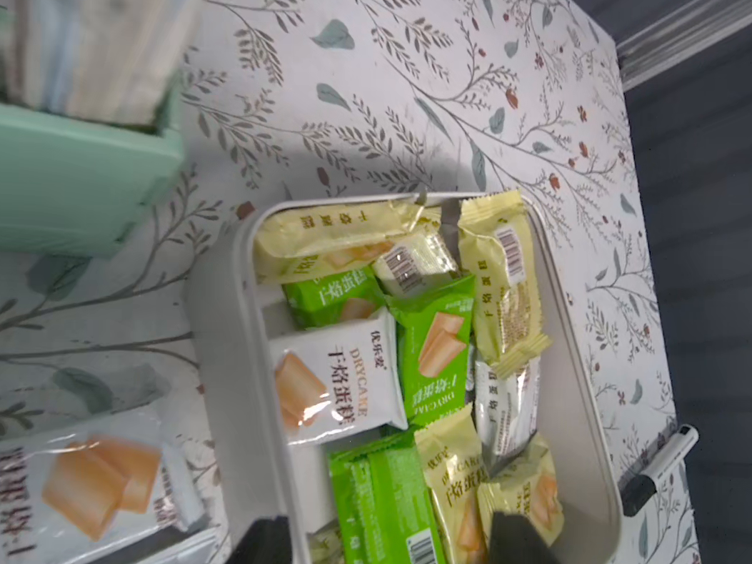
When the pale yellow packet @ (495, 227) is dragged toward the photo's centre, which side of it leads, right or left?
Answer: Left
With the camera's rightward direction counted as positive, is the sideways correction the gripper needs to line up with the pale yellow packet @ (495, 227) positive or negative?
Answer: Positive
